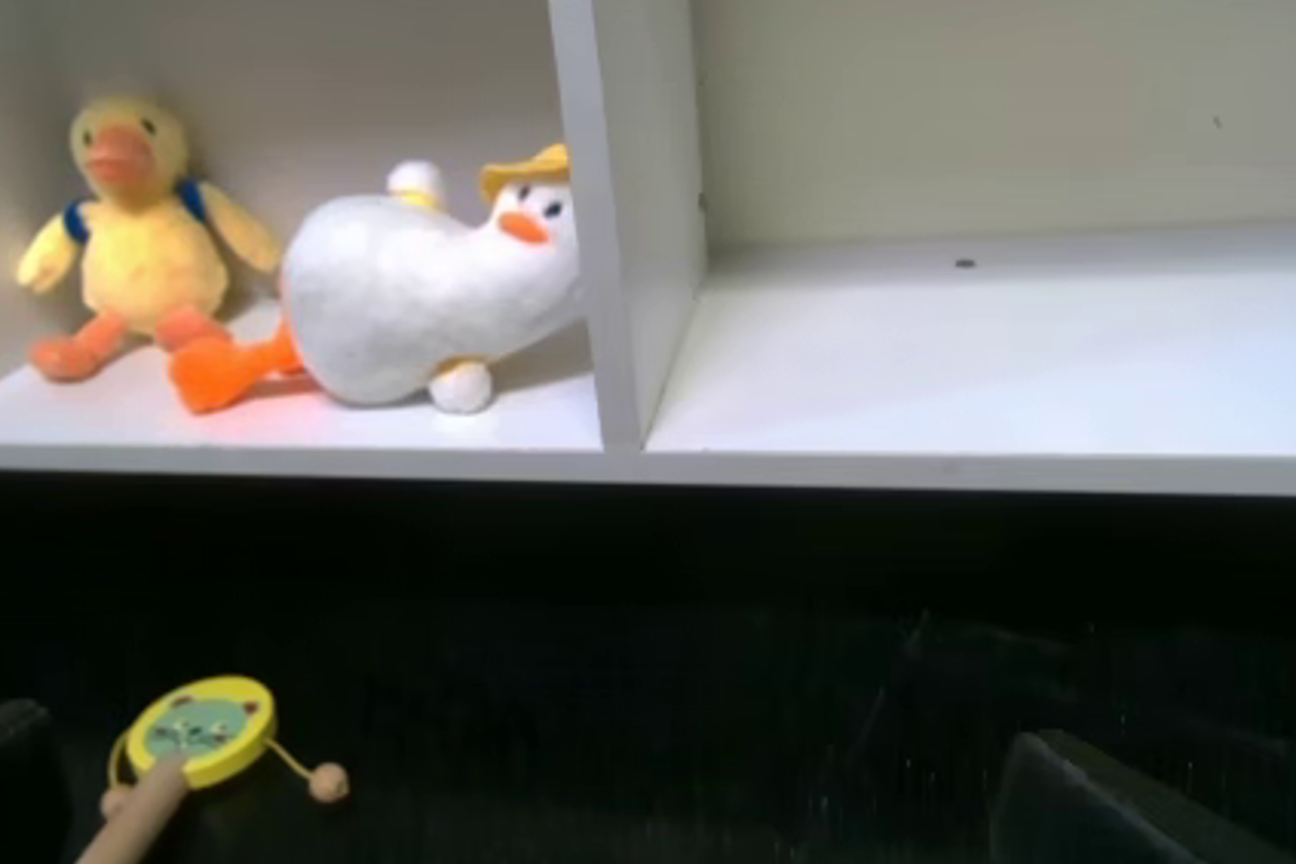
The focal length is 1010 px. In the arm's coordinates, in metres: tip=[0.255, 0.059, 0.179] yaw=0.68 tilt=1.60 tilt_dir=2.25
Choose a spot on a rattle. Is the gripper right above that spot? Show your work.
Rattle: pixel (197, 752)
Spot straight below the gripper: below the picture
Error right in the picture ≈ -0.145 m
Error up in the picture ≈ 0.174 m
Picture right, in the arm's axes = (cos(yaw), sin(yaw)) = (cos(0.68), sin(0.68)) = (0.778, 0.629)
Picture up, in the arm's axes = (-sin(yaw), cos(yaw)) = (-0.629, 0.778)
Move = error right × picture right + error up × picture up = -0.145 × (0.778, 0.629) + 0.174 × (-0.629, 0.778) = (-0.222, 0.044) m
New position = tip + move = (0.255, 0.059) + (-0.222, 0.044) = (0.033, 0.103) m
Distance to move = √((-0.222)² + 0.044²) = 0.226 m
Lined up (within 0.02 m)? 0.226 ≥ 0.02, so no
